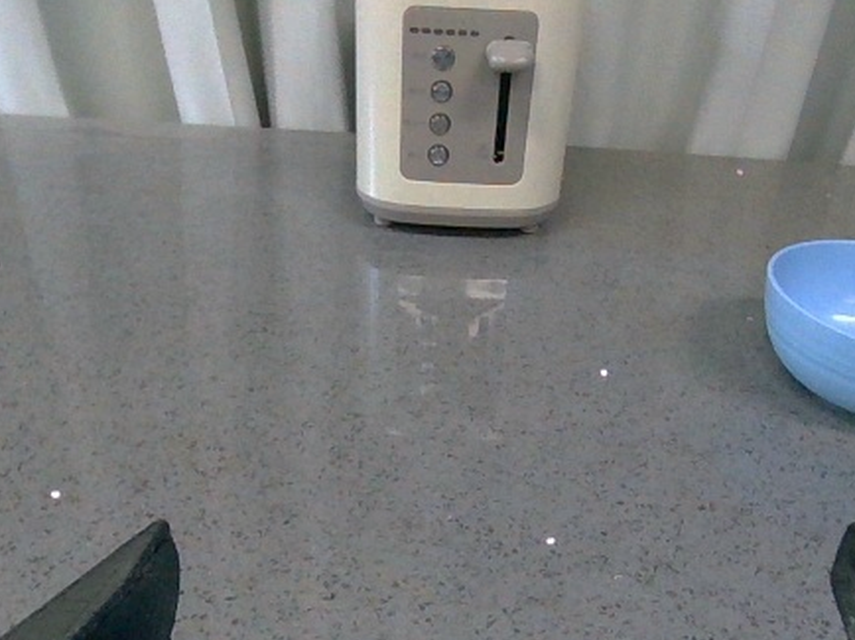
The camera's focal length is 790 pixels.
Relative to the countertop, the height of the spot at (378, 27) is 14.5 cm.
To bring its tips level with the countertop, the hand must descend 14.4 cm.
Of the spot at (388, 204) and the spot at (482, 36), the spot at (388, 204) is lower.
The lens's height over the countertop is 21.5 cm.
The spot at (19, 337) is 0.0 cm above the countertop.
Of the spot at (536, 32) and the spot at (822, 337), the spot at (822, 337) is lower.
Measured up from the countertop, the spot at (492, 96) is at 10.7 cm.
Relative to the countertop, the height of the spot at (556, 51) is 13.5 cm.
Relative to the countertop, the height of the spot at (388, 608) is 0.0 cm.
